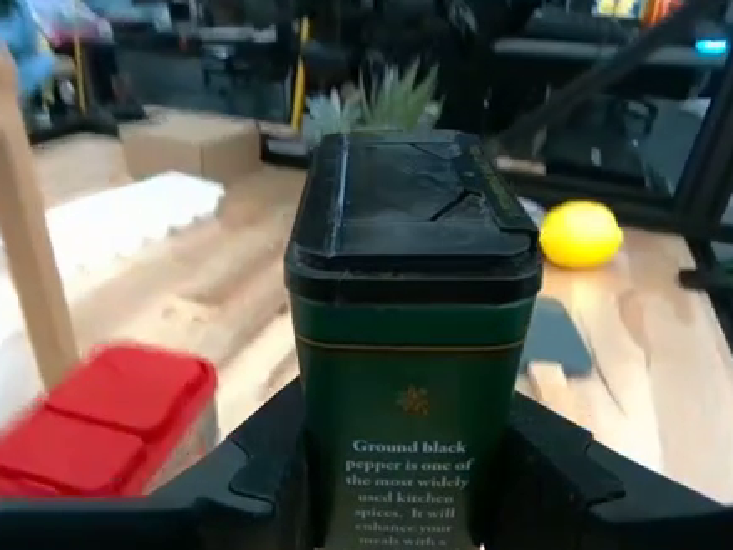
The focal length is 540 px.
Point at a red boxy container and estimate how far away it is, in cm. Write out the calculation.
Pixel: (119, 428)
Endpoints: (17, 420), (216, 420)
Span in the image = 216 - 17 = 199 px
True span ≈ 5.8 cm
Distance from the camera = focal length * true span / span in the image = 540 * 5.8 / 199 = 15.7 cm
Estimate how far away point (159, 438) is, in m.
0.153
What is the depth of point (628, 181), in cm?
57.1
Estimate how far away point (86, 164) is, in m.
0.613
